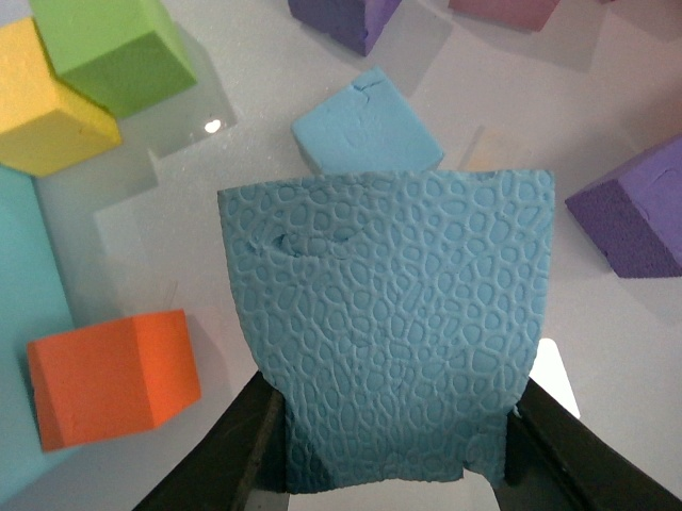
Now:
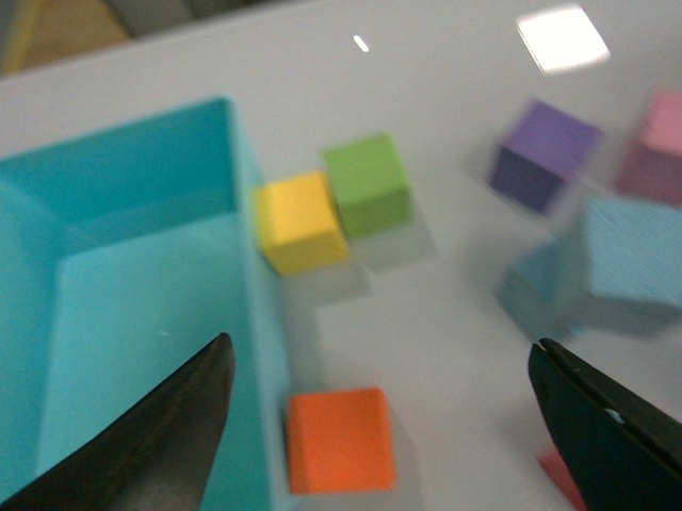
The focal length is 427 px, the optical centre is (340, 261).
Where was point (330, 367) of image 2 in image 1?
[119, 283]
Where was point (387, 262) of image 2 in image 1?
[174, 140]
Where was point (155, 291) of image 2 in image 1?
out of view
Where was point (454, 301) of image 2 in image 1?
hidden
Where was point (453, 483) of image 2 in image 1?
hidden
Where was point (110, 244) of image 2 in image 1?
out of view
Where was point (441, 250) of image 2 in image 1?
[241, 116]
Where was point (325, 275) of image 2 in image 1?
[98, 166]
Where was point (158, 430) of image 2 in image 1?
on the gripper
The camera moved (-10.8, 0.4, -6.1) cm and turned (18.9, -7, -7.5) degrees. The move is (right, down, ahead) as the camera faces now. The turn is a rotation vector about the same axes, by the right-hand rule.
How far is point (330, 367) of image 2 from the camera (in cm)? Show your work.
In image 1: (119, 283)
Lens distortion: small
Without the rotation = (119, 283) rotated by (-18.9, 7, 7.5) degrees = (160, 399)
Parallax in x = 160 - 330 = -170 px
Pixels from centre = 160 - 340 = -180 px
Depth = (focal length * move right - pixels from centre * move ahead) / parallax = (427 * (-10.8) - (-180) * (-6.1)) / (-170) = (-4611.6 - 1098) / (-170) = -5709.6 / (-170) = 33.6 cm
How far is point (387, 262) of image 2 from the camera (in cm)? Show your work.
In image 1: (174, 140)
Lens distortion: small
Without the rotation = (174, 140) rotated by (-18.9, 7, 7.5) degrees = (244, 270)
Parallax in x = 244 - 387 = -143 px
Pixels from centre = 244 - 340 = -96 px
Depth = (focal length * move right - pixels from centre * move ahead) / parallax = (427 * (-10.8) - (-96) * (-6.1)) / (-143) = (-4611.6 - 585.6) / (-143) = -5197.2 / (-143) = 36.3 cm
